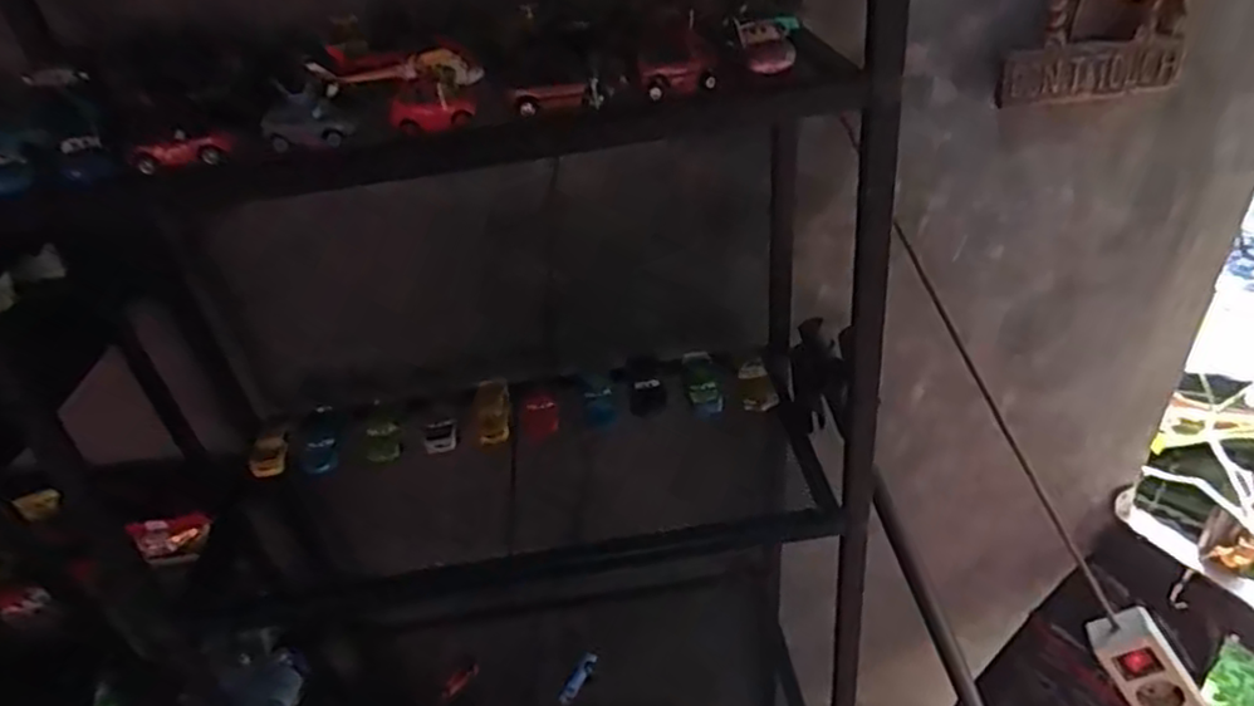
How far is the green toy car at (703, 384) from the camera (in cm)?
75.3
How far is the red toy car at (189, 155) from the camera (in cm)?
43.9
